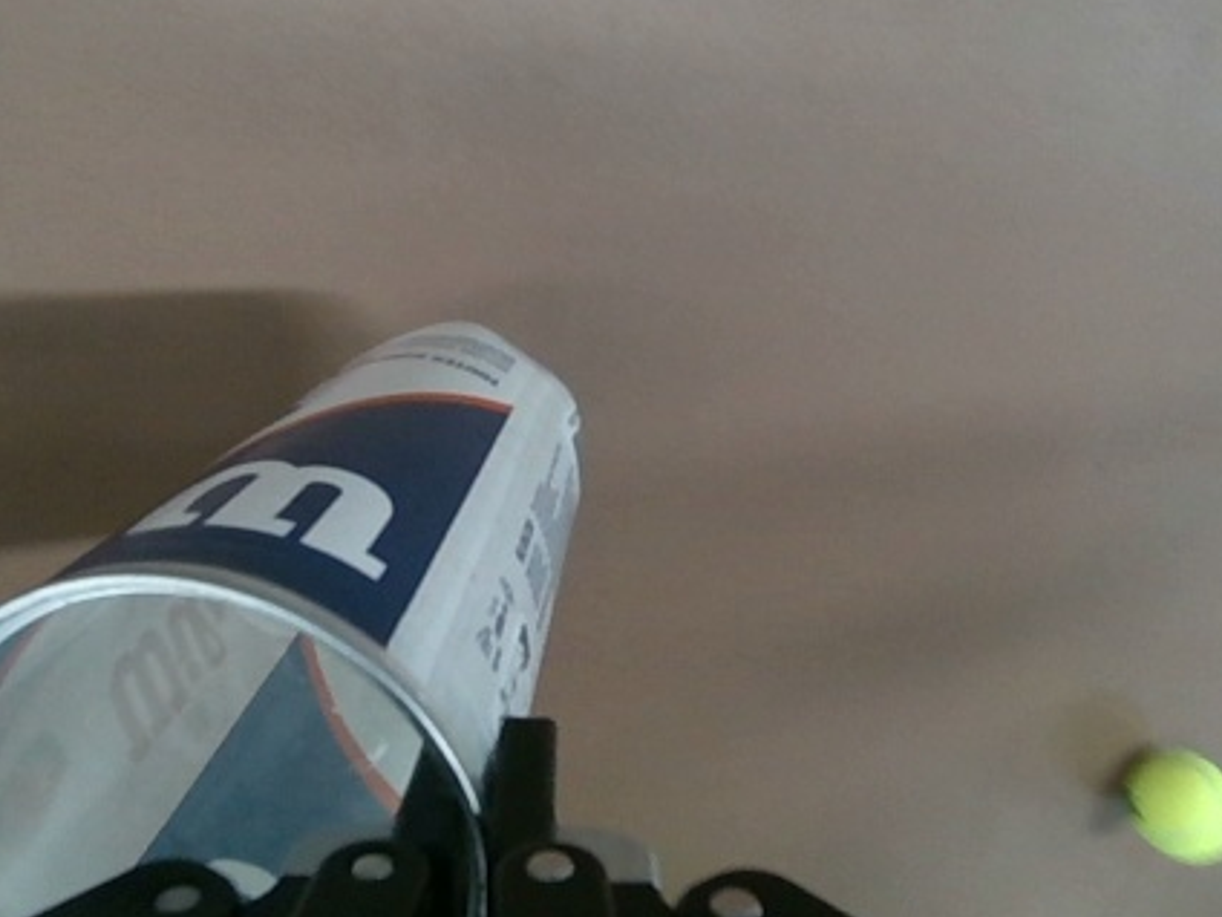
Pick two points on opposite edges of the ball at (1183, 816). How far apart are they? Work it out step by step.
True span ≈ 6.9 cm
Edges: (1183, 751), (1183, 860)
Apparent span = 860 - 751 = 109 px
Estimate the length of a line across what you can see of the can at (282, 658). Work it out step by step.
True span ≈ 7.1 cm
Edges: (10, 602), (526, 709)
Apparent span = √((526 - 10)² + (709 - 602)²) = 527 px
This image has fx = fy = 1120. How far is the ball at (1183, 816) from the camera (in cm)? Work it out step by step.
Depth = focal length · true span / apparent span = 1120 · 6.9 / 109 = 70.9 cm
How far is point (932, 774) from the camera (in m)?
0.628
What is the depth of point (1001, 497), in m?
0.574
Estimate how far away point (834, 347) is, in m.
0.480
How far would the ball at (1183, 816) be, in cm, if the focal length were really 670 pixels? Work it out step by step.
Depth = focal length · true span / apparent span = 670 · 6.9 / 109 = 42.4 cm
